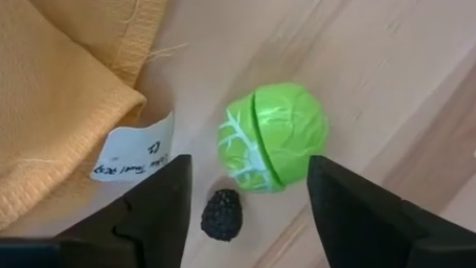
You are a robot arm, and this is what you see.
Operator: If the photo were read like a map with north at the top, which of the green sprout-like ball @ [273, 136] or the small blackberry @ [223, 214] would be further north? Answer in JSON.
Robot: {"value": "the green sprout-like ball"}
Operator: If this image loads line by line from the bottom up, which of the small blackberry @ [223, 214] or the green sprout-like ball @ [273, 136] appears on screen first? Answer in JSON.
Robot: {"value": "the small blackberry"}
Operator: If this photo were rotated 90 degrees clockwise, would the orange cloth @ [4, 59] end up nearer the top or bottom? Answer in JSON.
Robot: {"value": "top"}
